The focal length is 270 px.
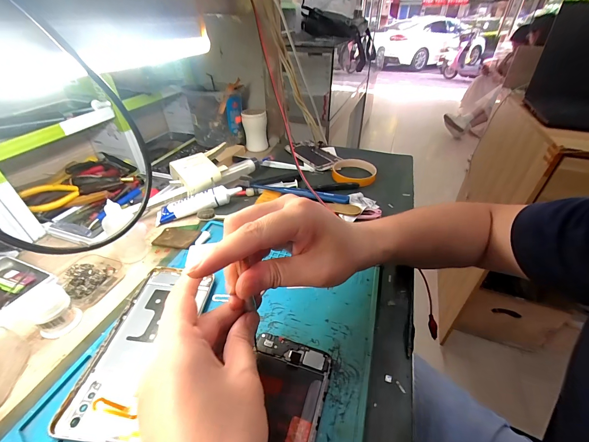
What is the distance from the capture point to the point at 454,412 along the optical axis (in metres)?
0.436

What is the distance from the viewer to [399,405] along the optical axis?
0.216 meters

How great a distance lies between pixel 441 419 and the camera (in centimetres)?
42.7

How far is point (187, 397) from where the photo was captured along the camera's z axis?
13.1 cm

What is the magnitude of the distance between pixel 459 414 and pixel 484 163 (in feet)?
2.600

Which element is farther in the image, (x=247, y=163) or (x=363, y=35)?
(x=363, y=35)

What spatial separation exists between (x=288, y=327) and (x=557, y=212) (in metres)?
0.300

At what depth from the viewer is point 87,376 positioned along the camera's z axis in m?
0.226

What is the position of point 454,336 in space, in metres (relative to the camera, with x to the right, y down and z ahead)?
(0.617, 0.443, 1.040)

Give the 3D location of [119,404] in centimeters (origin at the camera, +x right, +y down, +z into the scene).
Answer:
(-13.7, 14.3, 21.1)

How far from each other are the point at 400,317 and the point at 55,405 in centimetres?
30.9

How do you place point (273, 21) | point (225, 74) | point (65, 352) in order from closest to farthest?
point (65, 352)
point (273, 21)
point (225, 74)

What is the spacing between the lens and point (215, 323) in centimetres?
19.4

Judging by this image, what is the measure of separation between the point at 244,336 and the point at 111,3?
506mm

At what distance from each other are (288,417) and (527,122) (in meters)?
0.967

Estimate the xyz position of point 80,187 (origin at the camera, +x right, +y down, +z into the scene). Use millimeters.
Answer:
(-334, -52, 423)

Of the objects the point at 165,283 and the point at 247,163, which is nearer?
the point at 165,283

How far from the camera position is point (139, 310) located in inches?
10.92

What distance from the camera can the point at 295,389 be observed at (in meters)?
0.219

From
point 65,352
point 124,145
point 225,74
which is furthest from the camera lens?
point 225,74

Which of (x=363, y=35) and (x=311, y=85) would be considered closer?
(x=311, y=85)

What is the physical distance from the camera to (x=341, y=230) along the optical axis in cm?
20.6

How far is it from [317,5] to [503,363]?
1860 mm
